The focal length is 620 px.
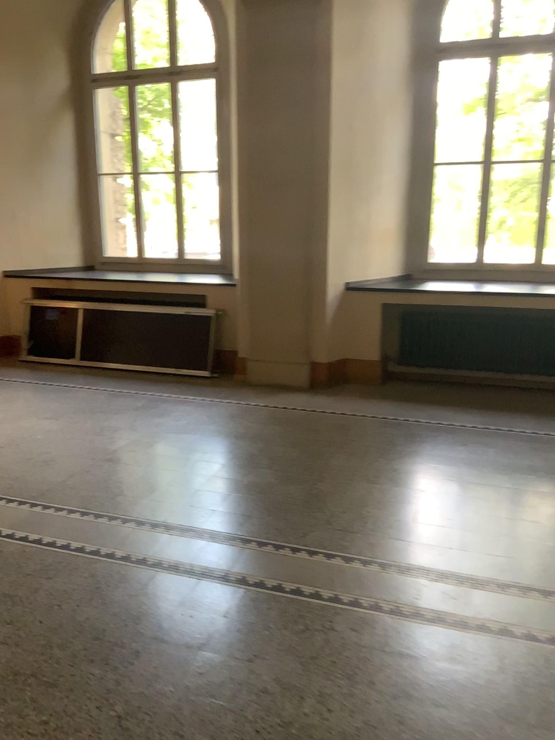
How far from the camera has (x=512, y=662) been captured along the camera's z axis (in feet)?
6.91

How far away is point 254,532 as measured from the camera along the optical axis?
3000mm

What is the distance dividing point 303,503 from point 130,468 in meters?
1.13

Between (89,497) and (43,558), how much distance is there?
623mm

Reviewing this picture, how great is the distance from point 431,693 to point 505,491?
66.1 inches

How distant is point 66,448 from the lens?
4062mm

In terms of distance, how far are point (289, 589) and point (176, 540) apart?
655 mm

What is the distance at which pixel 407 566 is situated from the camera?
269cm

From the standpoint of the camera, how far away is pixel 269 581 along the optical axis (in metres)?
2.58

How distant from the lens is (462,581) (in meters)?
2.58

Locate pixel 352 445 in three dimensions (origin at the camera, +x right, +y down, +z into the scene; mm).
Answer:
(514, 561, 4160)

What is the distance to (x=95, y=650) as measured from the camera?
7.07 feet

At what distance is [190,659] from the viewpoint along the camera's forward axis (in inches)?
83.4

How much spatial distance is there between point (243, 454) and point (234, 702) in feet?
6.97

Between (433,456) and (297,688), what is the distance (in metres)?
2.20

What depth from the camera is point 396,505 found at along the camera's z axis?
3268 millimetres

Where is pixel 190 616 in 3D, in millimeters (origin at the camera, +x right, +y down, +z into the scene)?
(-326, 966, 2352)

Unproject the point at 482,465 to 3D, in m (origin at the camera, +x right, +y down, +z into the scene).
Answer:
(1.27, 0.64, 3.79)
